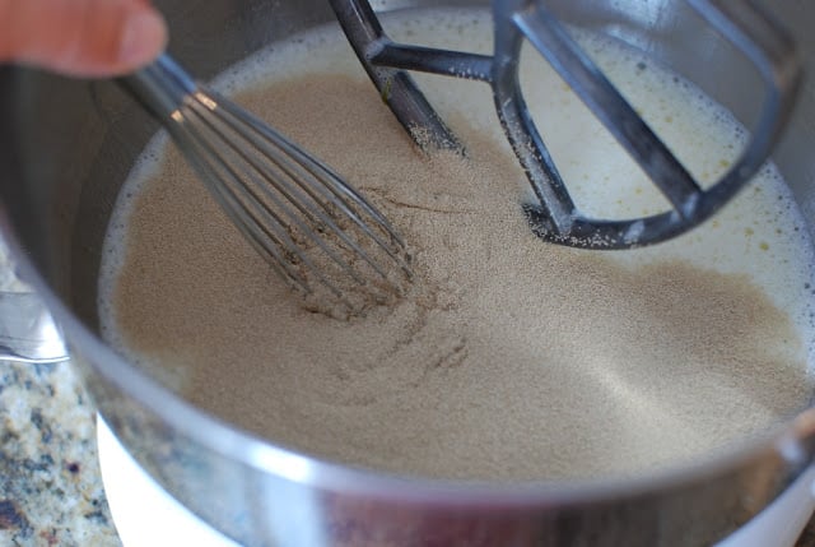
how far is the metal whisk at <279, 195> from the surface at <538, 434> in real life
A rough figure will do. 4 inches
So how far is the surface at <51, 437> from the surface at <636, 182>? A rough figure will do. 8 inches
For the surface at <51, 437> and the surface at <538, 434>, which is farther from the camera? The surface at <51, 437>
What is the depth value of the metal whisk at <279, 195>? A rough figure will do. 17 inches
